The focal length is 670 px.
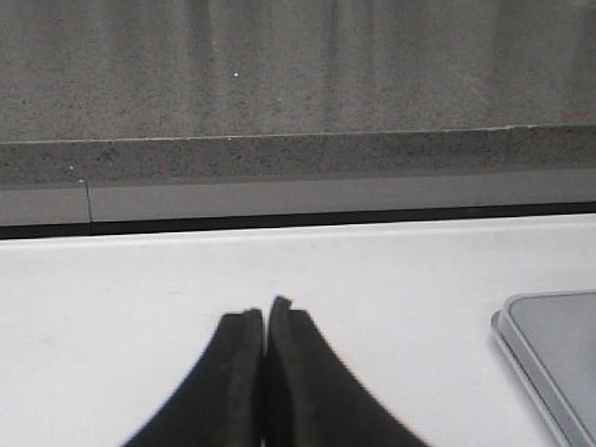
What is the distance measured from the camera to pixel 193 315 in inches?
20.09

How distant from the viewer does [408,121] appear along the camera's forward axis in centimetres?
60.1

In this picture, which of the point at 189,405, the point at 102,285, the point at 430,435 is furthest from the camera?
the point at 102,285

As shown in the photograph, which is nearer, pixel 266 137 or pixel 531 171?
pixel 266 137

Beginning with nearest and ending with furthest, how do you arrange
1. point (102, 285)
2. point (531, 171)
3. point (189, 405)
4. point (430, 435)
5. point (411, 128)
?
point (189, 405)
point (430, 435)
point (102, 285)
point (411, 128)
point (531, 171)

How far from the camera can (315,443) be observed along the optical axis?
0.252 ft

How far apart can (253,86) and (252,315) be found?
0.571m

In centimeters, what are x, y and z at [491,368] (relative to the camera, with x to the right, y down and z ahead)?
(13.3, 10.0, 47.4)

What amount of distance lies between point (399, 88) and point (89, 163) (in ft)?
1.025

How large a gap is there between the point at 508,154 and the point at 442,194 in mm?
68

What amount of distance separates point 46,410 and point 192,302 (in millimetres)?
138

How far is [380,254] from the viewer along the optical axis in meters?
0.589

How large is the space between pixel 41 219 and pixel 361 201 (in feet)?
0.954

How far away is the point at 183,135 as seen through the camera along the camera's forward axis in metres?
0.565

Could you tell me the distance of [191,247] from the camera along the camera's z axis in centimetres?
58.8

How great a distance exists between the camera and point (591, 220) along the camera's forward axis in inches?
25.60

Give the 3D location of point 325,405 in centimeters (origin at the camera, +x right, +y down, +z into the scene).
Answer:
(0.3, 2.3, 8.6)

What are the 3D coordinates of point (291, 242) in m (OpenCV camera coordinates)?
(-0.006, 0.017, 0.599)

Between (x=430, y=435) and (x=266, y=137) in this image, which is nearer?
(x=430, y=435)

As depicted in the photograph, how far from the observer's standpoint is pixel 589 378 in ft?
1.371

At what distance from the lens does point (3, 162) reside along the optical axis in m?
0.550

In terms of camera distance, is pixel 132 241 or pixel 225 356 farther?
pixel 132 241

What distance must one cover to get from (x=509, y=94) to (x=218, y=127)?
291 millimetres
